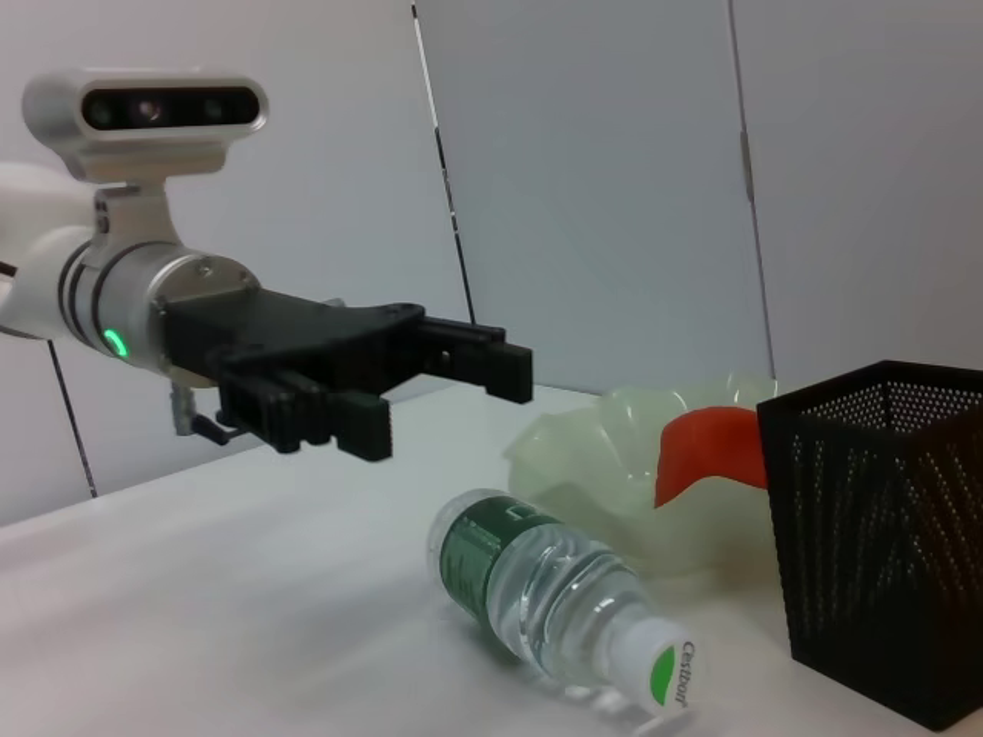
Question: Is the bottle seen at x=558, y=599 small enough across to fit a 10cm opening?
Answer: yes

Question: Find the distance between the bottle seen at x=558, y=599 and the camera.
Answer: 37.1cm

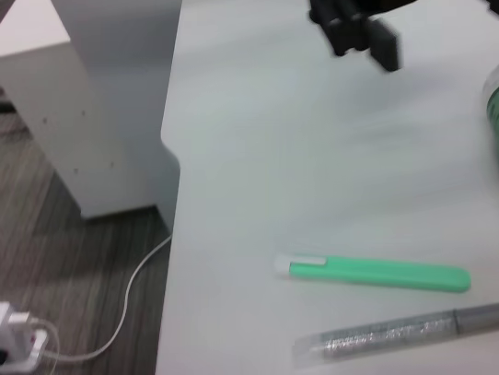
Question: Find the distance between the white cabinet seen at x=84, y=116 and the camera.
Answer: 137.7cm

